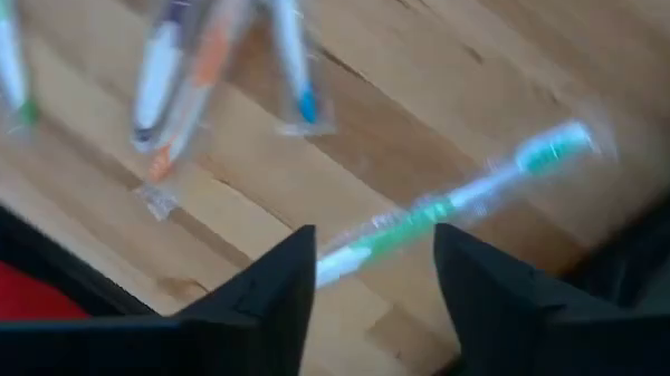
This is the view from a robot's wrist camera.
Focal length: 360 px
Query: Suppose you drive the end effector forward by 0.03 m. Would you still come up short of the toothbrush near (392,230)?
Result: Yes
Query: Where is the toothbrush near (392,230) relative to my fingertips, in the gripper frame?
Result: Right: 0.014 m, down: 0.041 m, forward: 0.076 m
